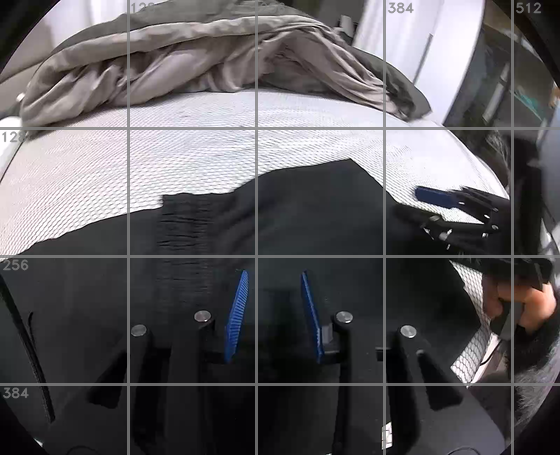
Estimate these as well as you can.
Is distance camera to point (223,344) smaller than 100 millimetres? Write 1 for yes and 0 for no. 1
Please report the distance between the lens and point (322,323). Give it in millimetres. 80 millimetres
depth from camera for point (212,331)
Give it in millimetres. 75 millimetres
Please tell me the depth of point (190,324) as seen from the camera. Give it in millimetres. 74 millimetres
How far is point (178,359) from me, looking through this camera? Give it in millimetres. 55 millimetres
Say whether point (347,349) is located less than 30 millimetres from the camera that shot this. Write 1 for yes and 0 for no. 0
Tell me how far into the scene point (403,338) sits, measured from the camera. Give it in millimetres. 63 millimetres
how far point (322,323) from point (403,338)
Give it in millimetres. 34 millimetres
